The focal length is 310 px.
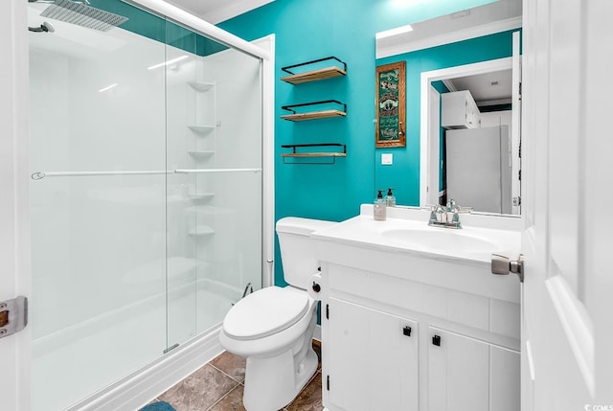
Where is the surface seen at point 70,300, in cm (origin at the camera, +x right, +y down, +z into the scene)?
(-122, 49, 158)

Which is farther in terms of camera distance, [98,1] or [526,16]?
[98,1]

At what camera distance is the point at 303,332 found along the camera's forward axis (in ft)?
5.08

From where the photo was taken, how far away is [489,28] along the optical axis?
1395 millimetres

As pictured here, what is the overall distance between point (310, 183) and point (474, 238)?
3.47ft

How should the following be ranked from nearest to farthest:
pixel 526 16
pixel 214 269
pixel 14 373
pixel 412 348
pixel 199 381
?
pixel 14 373, pixel 526 16, pixel 412 348, pixel 199 381, pixel 214 269

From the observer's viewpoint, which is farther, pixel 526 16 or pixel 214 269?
pixel 214 269

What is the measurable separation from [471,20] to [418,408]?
1713 millimetres

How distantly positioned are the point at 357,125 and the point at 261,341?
1.30 meters

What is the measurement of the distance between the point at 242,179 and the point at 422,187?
4.04 ft

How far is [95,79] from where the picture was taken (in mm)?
1594

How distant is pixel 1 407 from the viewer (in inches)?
21.2

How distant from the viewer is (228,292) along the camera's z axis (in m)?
2.19

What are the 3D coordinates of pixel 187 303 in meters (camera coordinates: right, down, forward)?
(-0.78, 0.64, 2.00)

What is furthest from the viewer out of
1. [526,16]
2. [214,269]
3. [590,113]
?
[214,269]

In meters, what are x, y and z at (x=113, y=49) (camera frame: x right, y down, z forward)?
(-1.05, -0.85, 1.66)

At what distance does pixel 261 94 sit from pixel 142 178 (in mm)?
1024

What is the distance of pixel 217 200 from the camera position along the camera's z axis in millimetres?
2133

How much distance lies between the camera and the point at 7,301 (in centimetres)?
54

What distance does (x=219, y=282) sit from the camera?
7.07 ft

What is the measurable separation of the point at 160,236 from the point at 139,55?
105 centimetres

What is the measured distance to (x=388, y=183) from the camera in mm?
1729

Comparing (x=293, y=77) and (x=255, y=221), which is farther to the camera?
(x=255, y=221)
